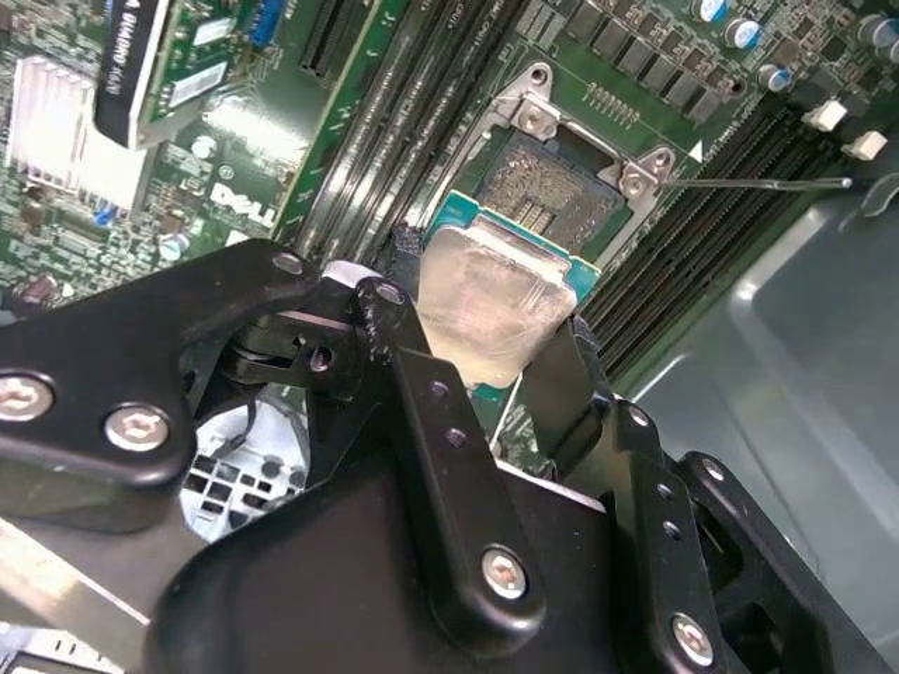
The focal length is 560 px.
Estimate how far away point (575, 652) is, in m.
0.065
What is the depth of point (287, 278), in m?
0.100
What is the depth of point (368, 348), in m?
0.098
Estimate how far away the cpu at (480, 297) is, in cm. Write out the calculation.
Actual size: about 4.0 cm
Edges: (420, 262), (548, 336)
Size in the image = sqrt((548 - 420)^2 + (336 - 262)^2) = 148 px
Depth = focal length * actual size / size in the image = 560 * 4.0 / 148 = 15.1 cm
